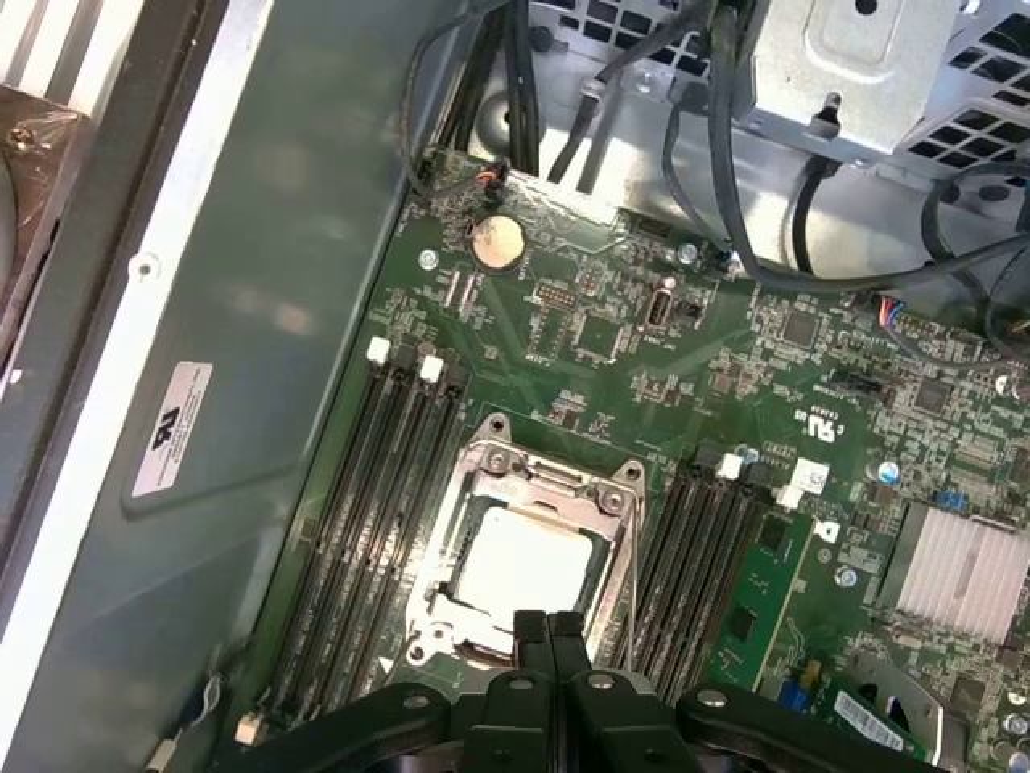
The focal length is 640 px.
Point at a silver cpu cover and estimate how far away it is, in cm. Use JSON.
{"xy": [535, 532], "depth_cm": 23.9}
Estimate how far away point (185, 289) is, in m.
0.122
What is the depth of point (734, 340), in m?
0.249
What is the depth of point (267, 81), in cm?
11.3
